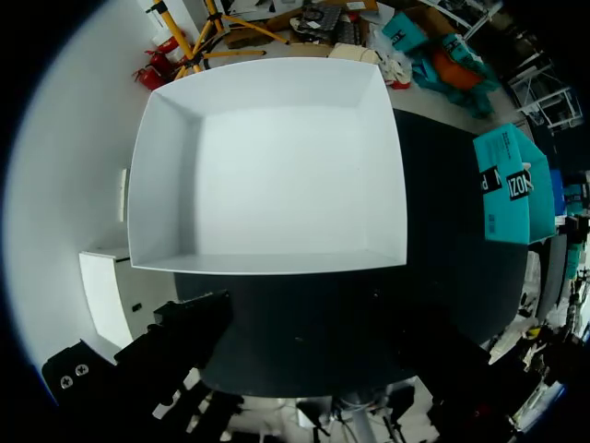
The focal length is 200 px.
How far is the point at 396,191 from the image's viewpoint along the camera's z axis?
0.721ft

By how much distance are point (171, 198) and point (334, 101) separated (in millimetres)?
367

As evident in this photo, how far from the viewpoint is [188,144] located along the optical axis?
0.34 meters

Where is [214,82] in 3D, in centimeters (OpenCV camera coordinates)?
(-14.1, -23.6, 23.0)

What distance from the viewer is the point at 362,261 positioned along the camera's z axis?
0.819ft

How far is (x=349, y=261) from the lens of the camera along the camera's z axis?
0.840 feet

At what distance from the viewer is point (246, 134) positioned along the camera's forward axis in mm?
338

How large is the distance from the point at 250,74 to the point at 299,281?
36.3 cm

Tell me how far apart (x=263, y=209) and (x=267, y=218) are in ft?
0.06

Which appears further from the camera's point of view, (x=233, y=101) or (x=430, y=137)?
(x=430, y=137)

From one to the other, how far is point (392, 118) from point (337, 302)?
32.1cm

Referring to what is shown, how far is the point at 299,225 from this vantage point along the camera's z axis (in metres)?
0.34

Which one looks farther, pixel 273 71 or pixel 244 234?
pixel 244 234

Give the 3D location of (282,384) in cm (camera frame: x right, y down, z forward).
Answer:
(-4.3, 37.2, 34.9)

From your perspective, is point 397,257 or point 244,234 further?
point 244,234

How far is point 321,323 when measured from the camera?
0.35 meters

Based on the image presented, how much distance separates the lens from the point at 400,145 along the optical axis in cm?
34.5
